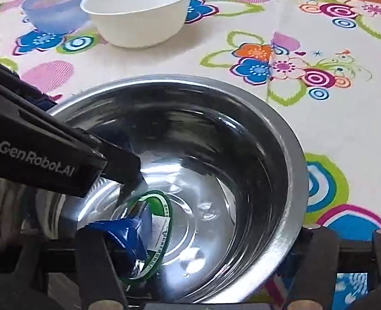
the blue bowl seen at <58, 5> camera depth = 12.5 inches
pixel <332, 113> camera depth = 8.7 inches
pixel <39, 84> camera depth = 11.1 inches
the white bowl seen at <140, 12> camera depth = 10.3 inches
